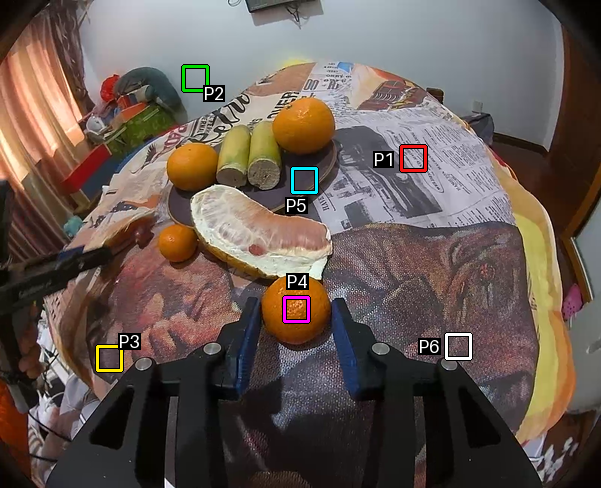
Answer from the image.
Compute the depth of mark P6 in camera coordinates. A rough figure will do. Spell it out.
eleven centimetres
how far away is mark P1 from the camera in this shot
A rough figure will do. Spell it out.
twenty-two centimetres
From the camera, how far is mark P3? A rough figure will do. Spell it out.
thirteen centimetres
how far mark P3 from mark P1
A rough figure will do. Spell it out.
thirty-five centimetres
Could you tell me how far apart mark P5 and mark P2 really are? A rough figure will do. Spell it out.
one hundred sixty-five centimetres
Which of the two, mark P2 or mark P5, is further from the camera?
mark P2
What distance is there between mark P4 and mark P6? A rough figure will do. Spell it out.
eleven centimetres
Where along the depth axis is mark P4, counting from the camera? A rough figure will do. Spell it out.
eleven centimetres
